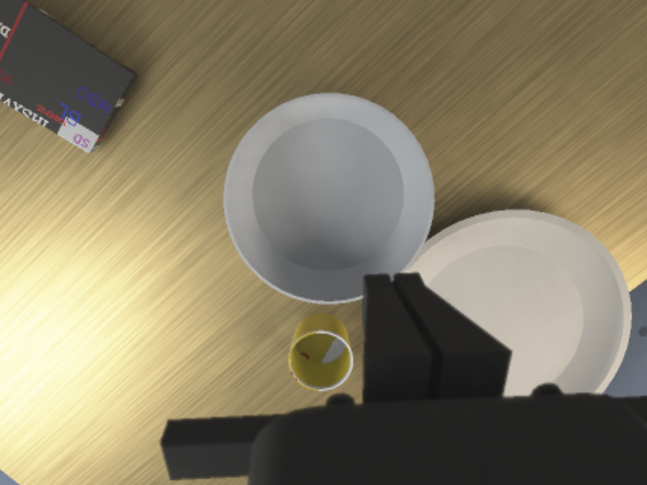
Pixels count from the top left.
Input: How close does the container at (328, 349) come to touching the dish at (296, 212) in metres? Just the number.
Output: 0.020
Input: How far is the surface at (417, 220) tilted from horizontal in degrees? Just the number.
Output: 77
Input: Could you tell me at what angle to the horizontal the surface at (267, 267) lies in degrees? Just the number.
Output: 77
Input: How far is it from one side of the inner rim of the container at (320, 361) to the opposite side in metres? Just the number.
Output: 0.038
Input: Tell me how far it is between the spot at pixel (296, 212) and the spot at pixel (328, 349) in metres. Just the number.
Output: 0.096
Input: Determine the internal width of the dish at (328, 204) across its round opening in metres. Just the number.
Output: 0.111
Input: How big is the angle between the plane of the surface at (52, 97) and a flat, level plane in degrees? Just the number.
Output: 11
